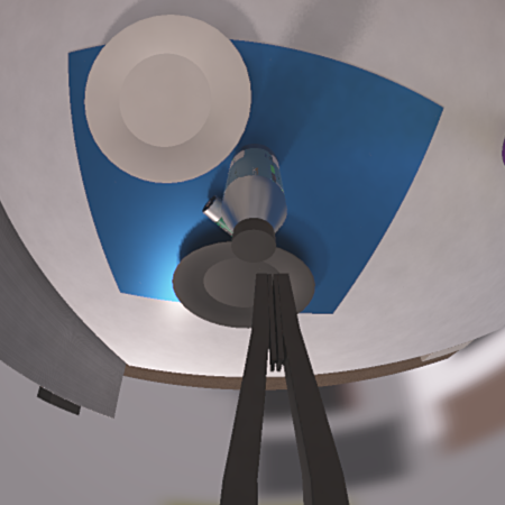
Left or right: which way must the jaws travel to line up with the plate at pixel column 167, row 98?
Should be left.
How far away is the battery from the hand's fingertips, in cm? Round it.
Roughly 17 centimetres.
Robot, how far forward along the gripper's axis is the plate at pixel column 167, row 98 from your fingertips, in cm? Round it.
17 centimetres ahead.
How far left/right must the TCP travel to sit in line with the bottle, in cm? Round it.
Something like 1 centimetre to the left.
